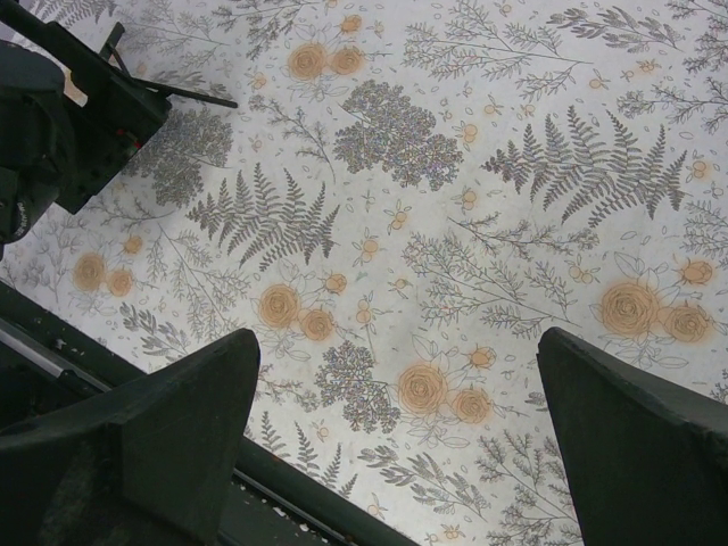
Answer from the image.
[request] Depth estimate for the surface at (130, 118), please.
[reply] 41.9 cm
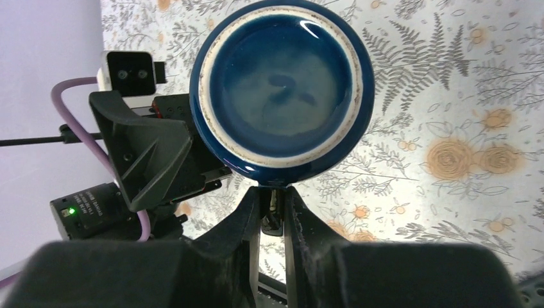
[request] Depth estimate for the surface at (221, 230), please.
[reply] 8.6 cm
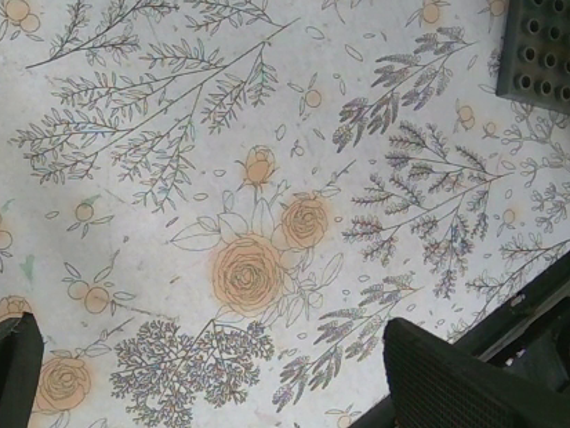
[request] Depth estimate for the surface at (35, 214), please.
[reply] 26.0 cm
